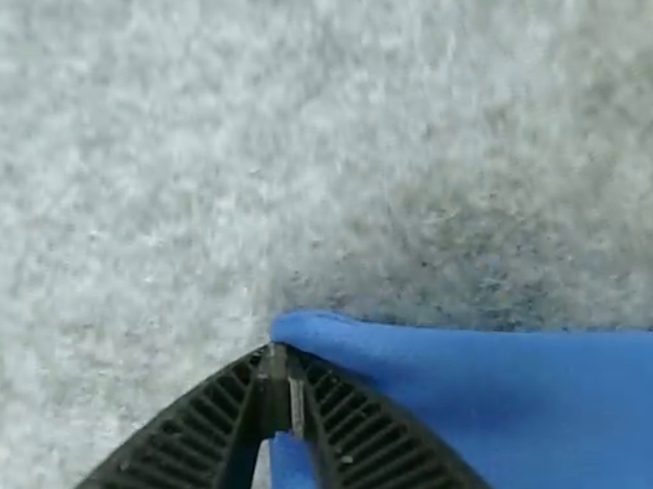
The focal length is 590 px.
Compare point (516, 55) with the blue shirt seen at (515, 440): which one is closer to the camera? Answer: Point (516, 55).
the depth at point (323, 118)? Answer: About 10.1 cm.
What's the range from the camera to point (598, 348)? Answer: About 11.5 cm.
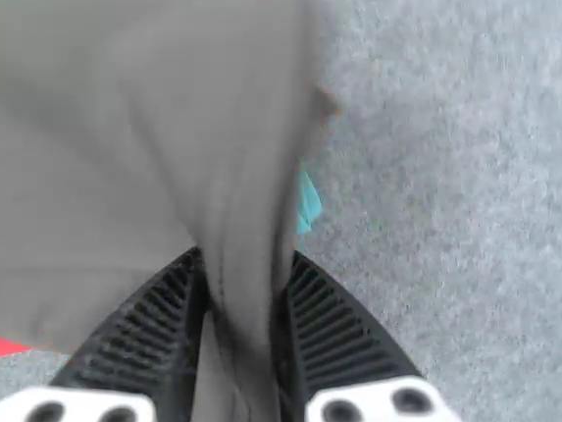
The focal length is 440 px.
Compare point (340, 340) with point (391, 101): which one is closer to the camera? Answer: Point (340, 340).
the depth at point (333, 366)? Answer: About 7.2 cm.
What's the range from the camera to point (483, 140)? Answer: About 26.1 cm.
